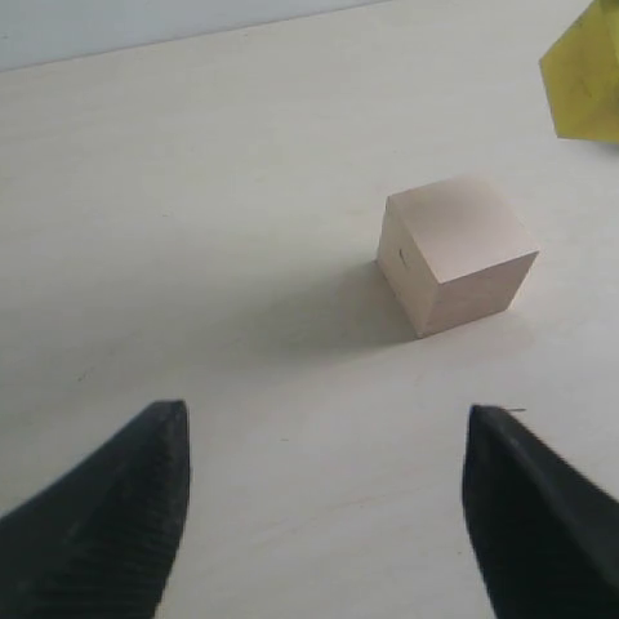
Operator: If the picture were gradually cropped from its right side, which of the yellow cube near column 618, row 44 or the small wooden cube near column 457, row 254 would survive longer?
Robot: the small wooden cube
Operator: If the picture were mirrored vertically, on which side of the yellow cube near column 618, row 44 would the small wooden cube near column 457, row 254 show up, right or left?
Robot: left
